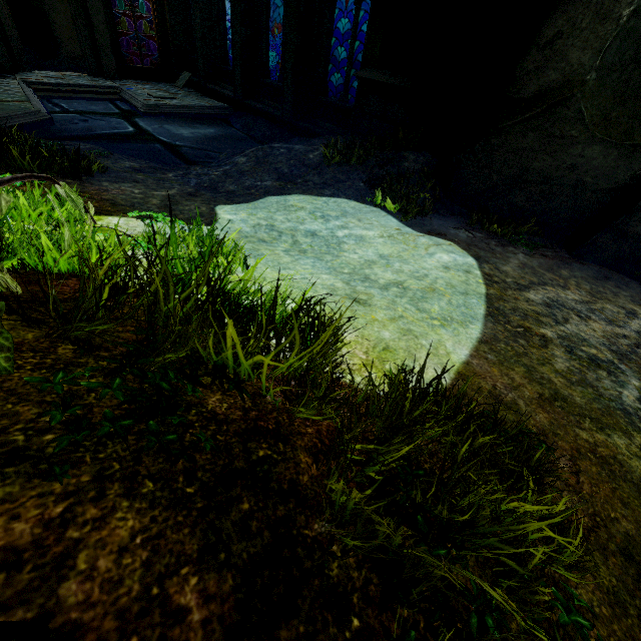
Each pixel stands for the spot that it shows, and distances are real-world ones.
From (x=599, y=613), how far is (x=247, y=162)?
8274 millimetres

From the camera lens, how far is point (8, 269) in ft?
6.33

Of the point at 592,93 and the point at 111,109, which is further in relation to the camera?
the point at 111,109

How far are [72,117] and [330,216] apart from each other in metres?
9.54

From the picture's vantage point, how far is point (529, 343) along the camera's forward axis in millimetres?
3092

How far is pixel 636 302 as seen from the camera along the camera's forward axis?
453 centimetres

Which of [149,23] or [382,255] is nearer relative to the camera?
[382,255]

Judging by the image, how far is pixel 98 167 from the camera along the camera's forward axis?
5723 mm

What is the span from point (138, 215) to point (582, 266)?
673 centimetres

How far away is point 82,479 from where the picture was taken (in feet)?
2.67

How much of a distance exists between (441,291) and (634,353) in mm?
2133

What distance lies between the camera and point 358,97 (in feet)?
25.4

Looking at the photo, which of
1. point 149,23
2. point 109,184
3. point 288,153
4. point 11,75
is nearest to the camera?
point 109,184

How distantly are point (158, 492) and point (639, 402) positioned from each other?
366 cm

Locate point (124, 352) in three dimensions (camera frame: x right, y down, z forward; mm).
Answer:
(-822, 132, 1345)

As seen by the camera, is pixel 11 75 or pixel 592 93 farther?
pixel 11 75

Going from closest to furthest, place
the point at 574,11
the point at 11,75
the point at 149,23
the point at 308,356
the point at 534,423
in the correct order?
the point at 308,356
the point at 534,423
the point at 574,11
the point at 11,75
the point at 149,23

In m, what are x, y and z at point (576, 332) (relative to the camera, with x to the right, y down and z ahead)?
(2.83, 0.13, 3.55)

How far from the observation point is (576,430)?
7.29 feet

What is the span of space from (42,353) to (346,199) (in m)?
5.87

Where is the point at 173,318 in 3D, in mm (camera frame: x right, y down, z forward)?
(-565, -6, 1233)

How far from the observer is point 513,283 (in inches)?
170

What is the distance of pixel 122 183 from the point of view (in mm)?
5508
